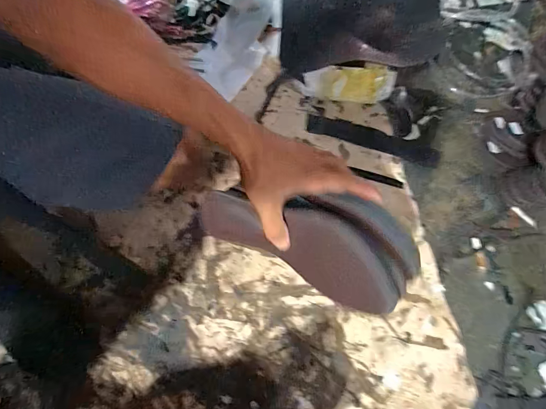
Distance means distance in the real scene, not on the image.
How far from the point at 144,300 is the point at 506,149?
2.206 feet

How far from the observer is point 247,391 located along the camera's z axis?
0.469 meters

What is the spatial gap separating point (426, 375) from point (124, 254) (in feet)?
1.671

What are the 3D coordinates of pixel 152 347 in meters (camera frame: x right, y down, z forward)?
(-0.181, 0.218, 0.494)

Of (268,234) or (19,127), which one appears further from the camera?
(19,127)

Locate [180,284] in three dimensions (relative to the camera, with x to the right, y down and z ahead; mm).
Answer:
(-147, 129, 523)

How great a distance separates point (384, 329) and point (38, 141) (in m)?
0.535

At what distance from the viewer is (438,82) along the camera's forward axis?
63.3cm

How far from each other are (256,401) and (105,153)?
0.412 metres

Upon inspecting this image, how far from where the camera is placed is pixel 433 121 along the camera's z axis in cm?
59.5

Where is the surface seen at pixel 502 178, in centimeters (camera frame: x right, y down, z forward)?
(41.1, -4.6, 54.6)

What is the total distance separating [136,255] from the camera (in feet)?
1.791

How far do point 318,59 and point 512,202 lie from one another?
1.351 feet

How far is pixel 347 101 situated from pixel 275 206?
0.357m

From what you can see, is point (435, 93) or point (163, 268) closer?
point (163, 268)

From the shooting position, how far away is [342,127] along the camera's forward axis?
23.73 inches

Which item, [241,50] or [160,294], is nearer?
[160,294]

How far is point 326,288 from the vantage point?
1.174ft

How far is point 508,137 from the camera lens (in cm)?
54.9

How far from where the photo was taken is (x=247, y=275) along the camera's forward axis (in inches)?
20.51

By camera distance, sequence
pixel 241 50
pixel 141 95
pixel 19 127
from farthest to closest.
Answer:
pixel 241 50 → pixel 19 127 → pixel 141 95

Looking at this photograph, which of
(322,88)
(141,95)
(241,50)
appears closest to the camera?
(141,95)

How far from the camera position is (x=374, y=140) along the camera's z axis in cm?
58.4
